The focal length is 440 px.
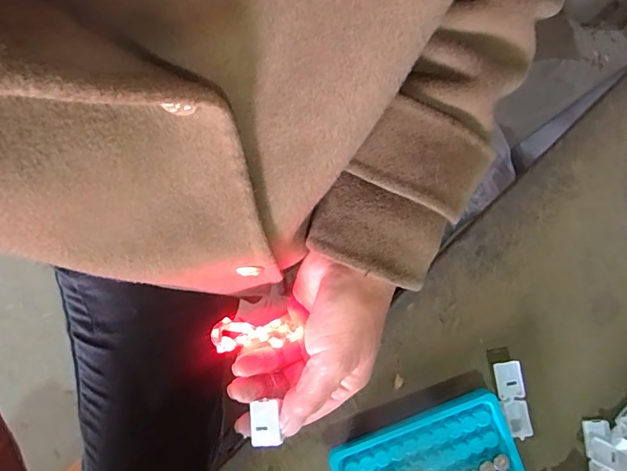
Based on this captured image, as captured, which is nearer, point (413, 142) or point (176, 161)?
point (176, 161)

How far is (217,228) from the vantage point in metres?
0.220

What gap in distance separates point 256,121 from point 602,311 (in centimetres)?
32.3

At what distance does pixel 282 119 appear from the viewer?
19.7cm

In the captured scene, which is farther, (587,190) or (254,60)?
(587,190)

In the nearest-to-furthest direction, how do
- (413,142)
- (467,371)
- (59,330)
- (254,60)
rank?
(254,60) < (413,142) < (467,371) < (59,330)

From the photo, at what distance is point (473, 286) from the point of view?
0.352m

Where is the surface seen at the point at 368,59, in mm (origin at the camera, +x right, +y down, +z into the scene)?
(22, -69, 173)

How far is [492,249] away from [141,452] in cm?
34.6

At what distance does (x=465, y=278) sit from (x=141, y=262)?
0.248 m

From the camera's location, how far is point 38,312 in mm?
982

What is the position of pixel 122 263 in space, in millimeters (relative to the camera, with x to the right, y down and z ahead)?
(-97, 14, 222)

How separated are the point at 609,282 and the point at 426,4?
30.8 cm

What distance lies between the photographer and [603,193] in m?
0.366

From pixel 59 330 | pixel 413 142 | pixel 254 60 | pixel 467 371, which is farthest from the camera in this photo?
pixel 59 330

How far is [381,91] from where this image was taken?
183 mm

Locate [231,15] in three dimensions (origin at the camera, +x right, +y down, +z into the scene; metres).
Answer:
(-0.030, -0.080, 0.160)

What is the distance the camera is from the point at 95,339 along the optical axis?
394 millimetres

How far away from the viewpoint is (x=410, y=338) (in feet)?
1.135

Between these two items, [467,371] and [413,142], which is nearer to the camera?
[413,142]

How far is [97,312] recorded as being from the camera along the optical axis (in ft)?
1.307

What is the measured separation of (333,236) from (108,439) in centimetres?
28.1

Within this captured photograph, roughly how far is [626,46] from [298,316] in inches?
49.39
